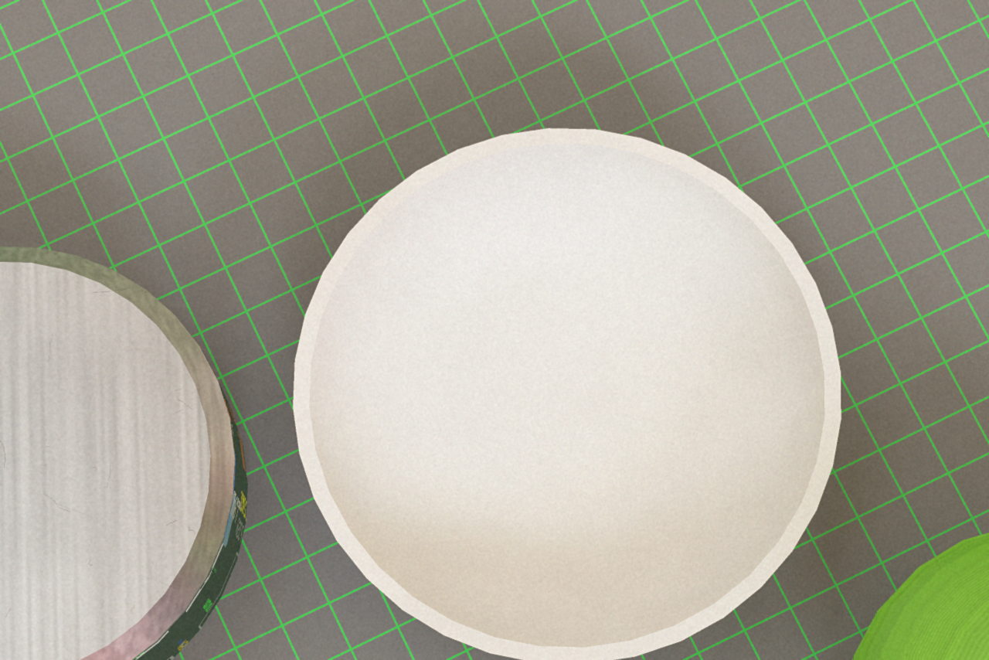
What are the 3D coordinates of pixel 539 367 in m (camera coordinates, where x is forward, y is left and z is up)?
(0.538, -0.009, -0.007)

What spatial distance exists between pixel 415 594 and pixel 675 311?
78 mm

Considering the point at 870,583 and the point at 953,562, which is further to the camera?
the point at 870,583

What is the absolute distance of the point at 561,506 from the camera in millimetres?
532

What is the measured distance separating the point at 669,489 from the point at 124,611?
4.25 inches

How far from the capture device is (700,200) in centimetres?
52.8

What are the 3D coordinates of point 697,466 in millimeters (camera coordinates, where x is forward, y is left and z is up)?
(533, -39, -26)

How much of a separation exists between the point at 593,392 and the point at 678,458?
21 millimetres

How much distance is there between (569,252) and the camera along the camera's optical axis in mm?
541

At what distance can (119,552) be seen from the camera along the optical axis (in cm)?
49.8

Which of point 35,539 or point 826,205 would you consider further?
point 826,205

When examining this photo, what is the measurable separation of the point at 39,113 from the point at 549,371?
0.115 metres

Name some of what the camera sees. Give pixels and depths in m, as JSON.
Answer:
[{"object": "bowl", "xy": [567, 396], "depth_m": 0.537}]

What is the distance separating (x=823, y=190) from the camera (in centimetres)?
55.1

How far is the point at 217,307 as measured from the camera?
54.5 centimetres

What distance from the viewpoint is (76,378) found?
1.660 ft

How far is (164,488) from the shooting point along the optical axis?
1.644 ft
